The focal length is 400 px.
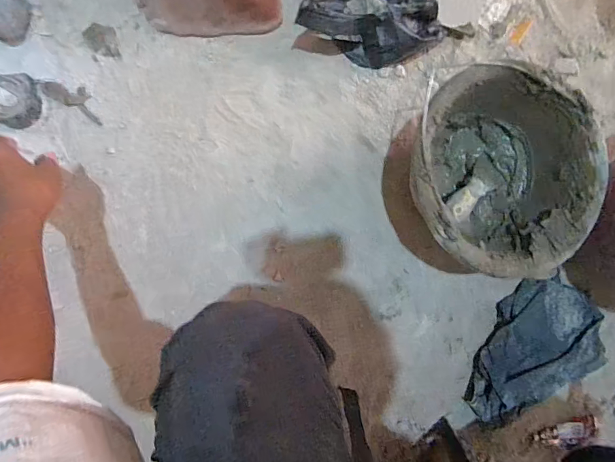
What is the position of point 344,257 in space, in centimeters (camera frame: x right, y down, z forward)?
(6.1, 4.3, 63.0)

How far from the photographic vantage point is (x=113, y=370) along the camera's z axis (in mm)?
615

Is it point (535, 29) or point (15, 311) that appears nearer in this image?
point (15, 311)

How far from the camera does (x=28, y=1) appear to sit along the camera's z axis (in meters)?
0.598

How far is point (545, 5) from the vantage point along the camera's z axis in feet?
2.065

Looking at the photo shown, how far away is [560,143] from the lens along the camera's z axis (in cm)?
49.3

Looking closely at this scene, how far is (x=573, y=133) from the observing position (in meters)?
0.476

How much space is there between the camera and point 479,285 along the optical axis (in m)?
0.629

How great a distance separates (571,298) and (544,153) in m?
0.246

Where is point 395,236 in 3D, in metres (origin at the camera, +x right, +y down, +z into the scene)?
(0.142, 0.008, 0.622)

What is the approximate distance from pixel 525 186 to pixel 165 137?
21.76 inches

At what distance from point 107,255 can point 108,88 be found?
0.822 feet

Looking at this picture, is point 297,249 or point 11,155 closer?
point 11,155

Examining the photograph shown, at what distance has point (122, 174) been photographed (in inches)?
24.62

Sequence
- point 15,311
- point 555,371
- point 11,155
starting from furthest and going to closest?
point 555,371, point 11,155, point 15,311

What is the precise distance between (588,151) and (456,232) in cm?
20.7

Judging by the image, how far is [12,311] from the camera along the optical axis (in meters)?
0.346

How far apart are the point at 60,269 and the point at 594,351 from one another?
0.837 metres

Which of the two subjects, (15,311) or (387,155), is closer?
(15,311)

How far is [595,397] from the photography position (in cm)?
65.0

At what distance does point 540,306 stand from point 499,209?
0.571 ft

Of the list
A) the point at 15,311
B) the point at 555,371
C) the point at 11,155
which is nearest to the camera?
the point at 15,311

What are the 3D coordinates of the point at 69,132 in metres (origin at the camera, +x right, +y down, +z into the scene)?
(-0.351, -0.146, 0.617)
